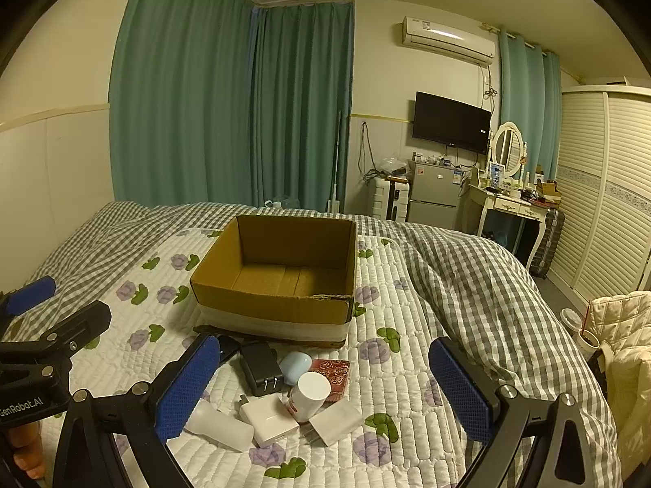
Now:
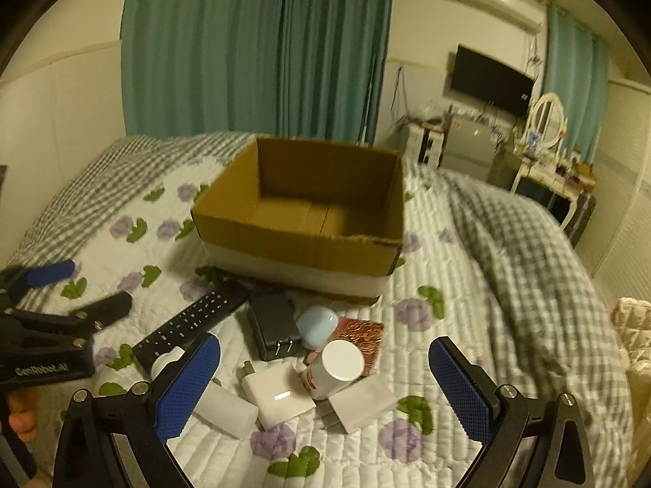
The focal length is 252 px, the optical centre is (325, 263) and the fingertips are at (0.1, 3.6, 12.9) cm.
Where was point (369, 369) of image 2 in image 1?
[340, 396]
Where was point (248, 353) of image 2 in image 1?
[242, 390]
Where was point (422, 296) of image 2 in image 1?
[380, 336]
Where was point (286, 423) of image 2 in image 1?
[276, 442]
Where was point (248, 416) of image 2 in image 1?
[245, 432]
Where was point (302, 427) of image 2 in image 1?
[290, 444]
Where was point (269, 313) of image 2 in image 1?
[256, 357]
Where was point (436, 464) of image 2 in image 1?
[404, 465]
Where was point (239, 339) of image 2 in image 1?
[234, 381]
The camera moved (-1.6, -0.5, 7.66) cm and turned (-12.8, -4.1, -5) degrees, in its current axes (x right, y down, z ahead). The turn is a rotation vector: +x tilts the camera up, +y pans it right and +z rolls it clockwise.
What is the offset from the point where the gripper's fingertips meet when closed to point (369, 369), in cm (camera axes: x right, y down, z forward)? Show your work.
Match in image 1: (340, 396)
Lens distortion: too large to triangulate
Depth by eye ≈ 22.9 cm
Right of the camera ≈ 4.3 cm
Down from the camera ≈ 10.4 cm
Offset = (right, down, depth) - fingertips = (4.3, 10.4, 22.9) - (0.1, 3.6, 12.9) = (4.2, 6.8, 10.0) cm
Would closing now pinch that exact spot? no
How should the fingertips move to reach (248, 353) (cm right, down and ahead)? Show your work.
Match in image 1: (242, 390)
Lens distortion: too large to triangulate
Depth by eye ≈ 23.7 cm
Right of the camera ≈ -7.9 cm
Down from the camera ≈ 9.2 cm
Offset = (right, down, depth) - fingertips = (-7.9, 9.2, 23.7) - (0.1, 3.6, 12.9) = (-8.0, 5.6, 10.8) cm
Would closing now pinch that exact spot? no
